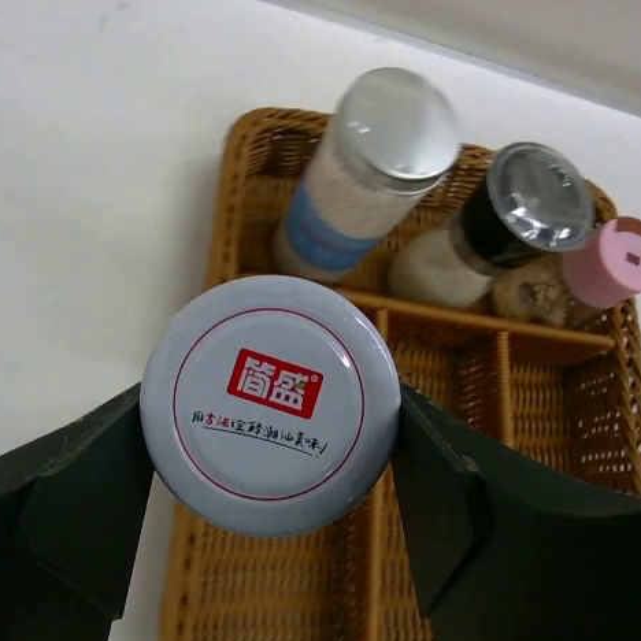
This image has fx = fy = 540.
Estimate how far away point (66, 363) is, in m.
0.33
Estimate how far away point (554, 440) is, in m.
0.38
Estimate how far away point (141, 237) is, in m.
0.36
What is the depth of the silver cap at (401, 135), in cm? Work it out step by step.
Real span ≈ 5.6 cm
Opposite edges: (347, 92), (446, 171)
Span in the image = √((446 - 347)² + (171 - 92)²) = 127 px
Distance from the camera = focal length × real span / span in the image = 540 × 5.6 / 127 = 23.8 cm
